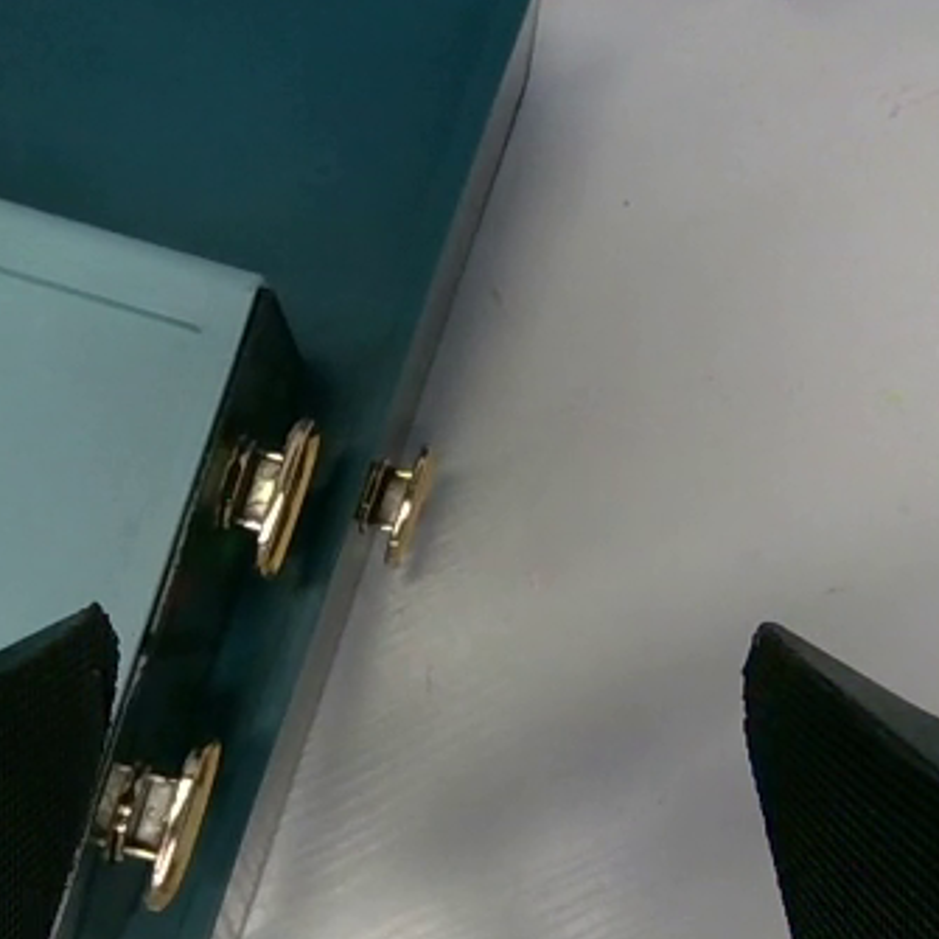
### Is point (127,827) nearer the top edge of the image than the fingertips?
No.

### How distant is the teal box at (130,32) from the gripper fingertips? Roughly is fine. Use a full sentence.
The teal box at (130,32) sits 25 cm from the gripper's fingertips.

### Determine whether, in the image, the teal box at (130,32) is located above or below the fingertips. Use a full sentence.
In the image, the teal box at (130,32) is above the fingertips.

